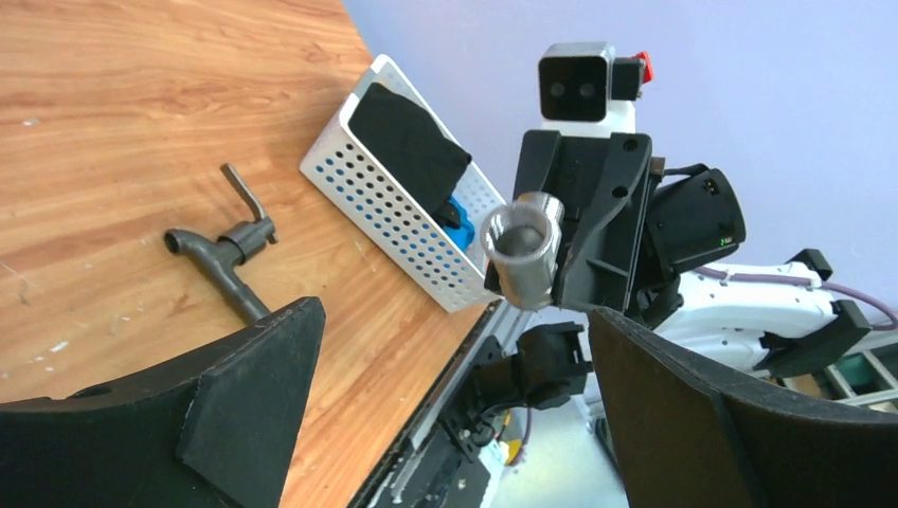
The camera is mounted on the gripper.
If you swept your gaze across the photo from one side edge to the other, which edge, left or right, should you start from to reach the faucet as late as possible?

right

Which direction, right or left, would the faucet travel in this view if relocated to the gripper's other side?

right

